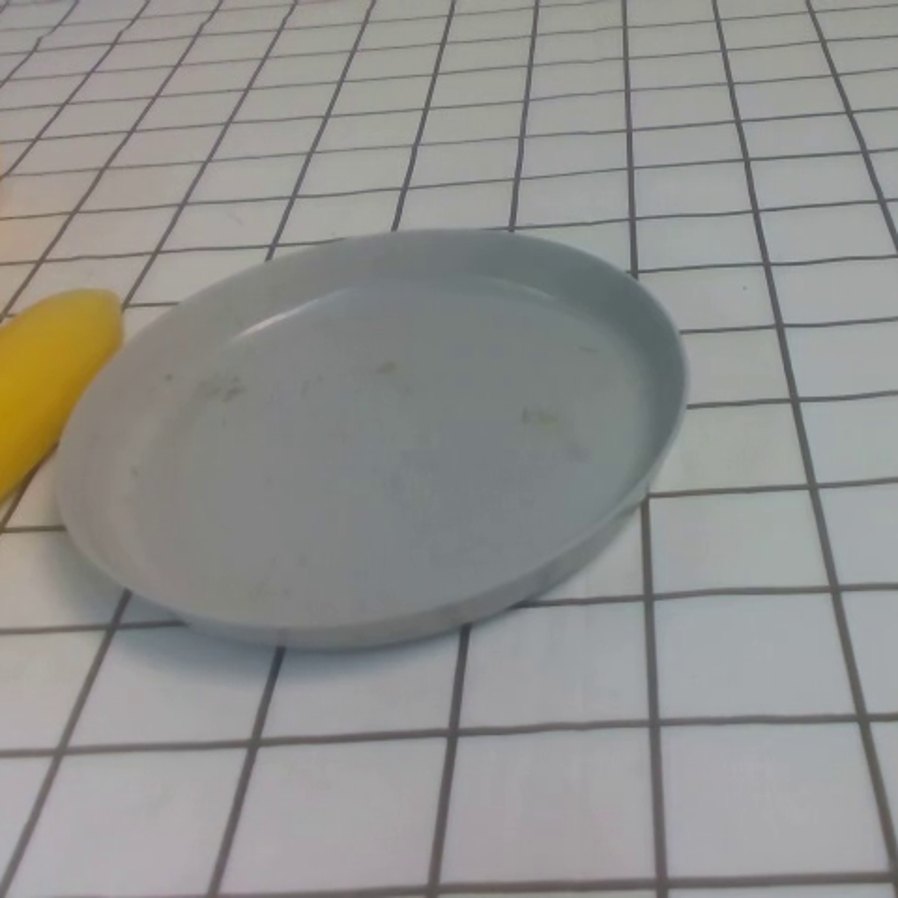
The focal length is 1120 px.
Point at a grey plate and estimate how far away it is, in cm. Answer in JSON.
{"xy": [378, 438], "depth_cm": 33.6}
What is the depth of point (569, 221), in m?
0.43
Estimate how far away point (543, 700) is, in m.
0.26
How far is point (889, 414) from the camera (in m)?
0.33
